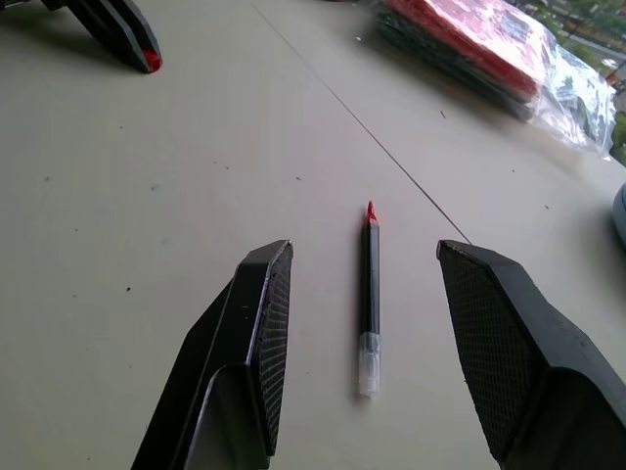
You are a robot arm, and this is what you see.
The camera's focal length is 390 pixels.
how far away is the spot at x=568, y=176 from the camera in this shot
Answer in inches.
Looks like 17.4 in.

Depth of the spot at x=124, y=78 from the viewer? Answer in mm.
Its depth is about 277 mm.

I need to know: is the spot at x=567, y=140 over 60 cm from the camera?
no

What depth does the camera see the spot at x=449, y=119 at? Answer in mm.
420 mm.

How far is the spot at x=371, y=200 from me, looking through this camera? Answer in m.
Roughly 0.287 m.

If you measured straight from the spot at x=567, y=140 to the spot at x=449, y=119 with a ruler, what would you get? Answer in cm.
I get 17.5 cm.

